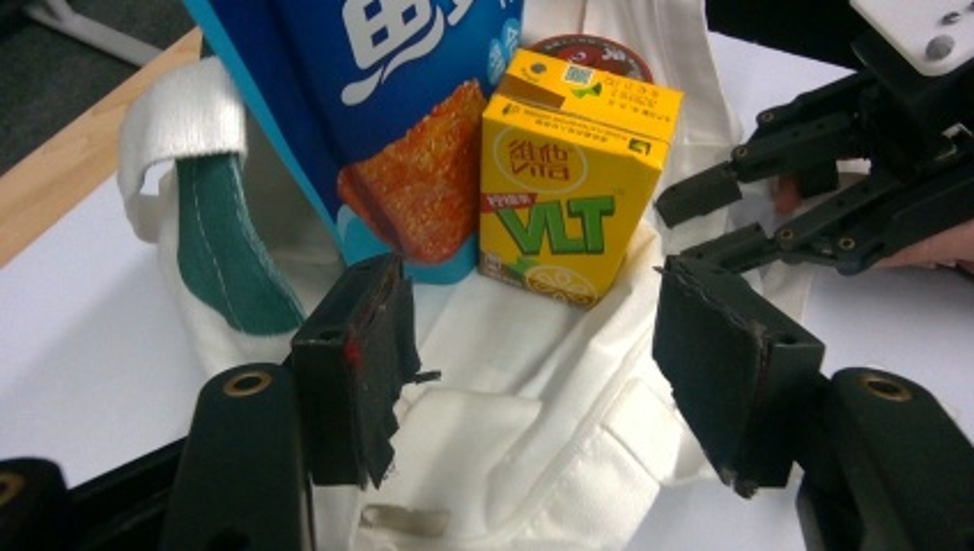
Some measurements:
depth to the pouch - 16 cm
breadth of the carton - 6 cm
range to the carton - 18 cm
